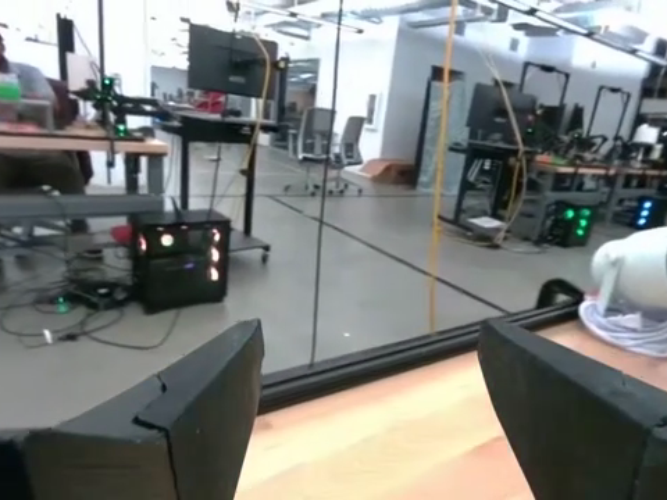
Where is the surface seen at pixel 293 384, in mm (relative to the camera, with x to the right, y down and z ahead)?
(-35, 120, 401)

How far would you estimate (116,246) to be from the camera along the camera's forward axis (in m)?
2.492

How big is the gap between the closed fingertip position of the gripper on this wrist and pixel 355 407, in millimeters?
319

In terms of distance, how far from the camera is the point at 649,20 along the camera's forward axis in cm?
500.8

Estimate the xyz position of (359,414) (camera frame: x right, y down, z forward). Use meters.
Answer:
(0.023, 0.145, 0.394)

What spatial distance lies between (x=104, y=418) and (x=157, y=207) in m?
2.533

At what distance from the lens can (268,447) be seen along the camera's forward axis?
343mm

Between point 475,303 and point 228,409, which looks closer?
point 228,409

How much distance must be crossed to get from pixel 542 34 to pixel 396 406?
607.0cm

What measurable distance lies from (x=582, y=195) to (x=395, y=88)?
2.734 metres

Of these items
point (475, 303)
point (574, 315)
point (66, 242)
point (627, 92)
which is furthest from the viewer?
point (627, 92)

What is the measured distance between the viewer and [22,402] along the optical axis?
1574 mm

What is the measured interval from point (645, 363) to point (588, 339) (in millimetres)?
67

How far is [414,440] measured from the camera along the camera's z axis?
371 millimetres

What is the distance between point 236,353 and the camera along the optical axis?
85mm

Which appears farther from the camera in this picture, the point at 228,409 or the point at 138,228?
the point at 138,228

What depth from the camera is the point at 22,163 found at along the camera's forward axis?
2.271 meters

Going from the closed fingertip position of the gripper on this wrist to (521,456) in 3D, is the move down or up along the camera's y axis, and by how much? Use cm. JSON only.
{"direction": "down", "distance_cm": 2.1}

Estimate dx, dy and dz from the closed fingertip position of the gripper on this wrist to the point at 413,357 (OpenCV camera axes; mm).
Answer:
(75, 94, 366)

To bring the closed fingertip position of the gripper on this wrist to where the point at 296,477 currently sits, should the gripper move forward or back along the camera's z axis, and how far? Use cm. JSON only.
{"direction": "forward", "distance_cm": 21.0}

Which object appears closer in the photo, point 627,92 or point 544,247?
point 544,247

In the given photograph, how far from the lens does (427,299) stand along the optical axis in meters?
2.948

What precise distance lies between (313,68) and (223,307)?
3.866 meters

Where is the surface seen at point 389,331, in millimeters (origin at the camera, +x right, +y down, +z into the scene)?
(307, 442, 2448)

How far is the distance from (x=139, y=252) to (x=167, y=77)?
218.9cm

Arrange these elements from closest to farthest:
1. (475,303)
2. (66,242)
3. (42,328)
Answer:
(42,328) < (66,242) < (475,303)

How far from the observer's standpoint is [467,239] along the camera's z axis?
14.909 feet
